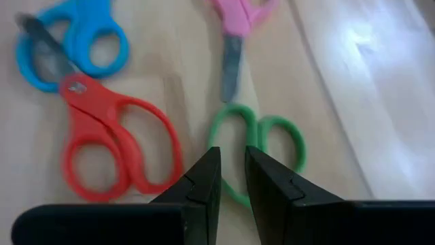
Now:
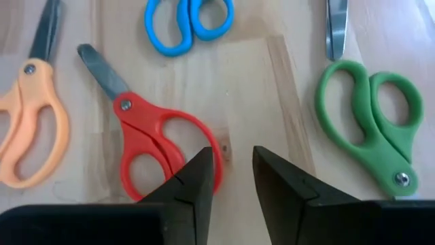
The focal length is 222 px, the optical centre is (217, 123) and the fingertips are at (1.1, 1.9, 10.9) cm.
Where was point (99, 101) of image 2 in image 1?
out of view
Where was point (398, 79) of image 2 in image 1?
[286, 123]
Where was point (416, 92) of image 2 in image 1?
[300, 136]
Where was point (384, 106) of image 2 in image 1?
[274, 148]
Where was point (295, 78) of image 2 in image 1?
[189, 117]
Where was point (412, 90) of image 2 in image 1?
[298, 134]
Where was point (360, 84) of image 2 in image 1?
[251, 127]
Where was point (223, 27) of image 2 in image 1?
[115, 65]
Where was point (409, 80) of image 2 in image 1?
[294, 125]
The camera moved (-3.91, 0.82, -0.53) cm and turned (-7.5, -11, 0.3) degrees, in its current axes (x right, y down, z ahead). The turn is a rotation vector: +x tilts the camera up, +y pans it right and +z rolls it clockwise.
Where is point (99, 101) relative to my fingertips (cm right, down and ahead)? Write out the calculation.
Same point in image 1: out of view, so can't triangulate
Depth by eye ~ 14.0 cm
Right of the camera = (x - centre x) * depth / focal length = (99 - 217) * 14.0 / 222 = -7.4 cm
Down from the camera = (y - centre y) * depth / focal length = (101 - 123) * 14.0 / 222 = -1.4 cm
Offset = (right, down, depth) - fingertips = (-7.4, -1.4, 14.0) - (1.1, 1.9, 10.9) = (-8.5, -3.3, 3.1) cm
If I closed now, would that point be between the fingertips? no
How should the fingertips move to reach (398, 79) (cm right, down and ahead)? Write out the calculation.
Same point in image 1: (286, 123)
Lens distortion: small
Corrected for the turn = (286, 123) rotated by (7.5, 11, -0.3) degrees = (337, 92)
Disparity in x = 337 - 398 = -61 px
Pixels from centre = 337 - 217 = 120 px
Depth = (focal length * move right - pixels from centre * move ahead) / disparity = (222 * (-3.91) - 120 * (-0.53)) / (-61) = (-868.02 - (-63.6)) / (-61) = -804.42 / (-61) = 13.2 cm
Right of the camera ~ 11.0 cm
Down from the camera ~ -2.6 cm
Offset = (right, down, depth) - fingertips = (11.0, -2.6, 13.2) - (1.1, 1.9, 10.9) = (9.9, -4.5, 2.3) cm
If I closed now, would that point be between the fingertips? no
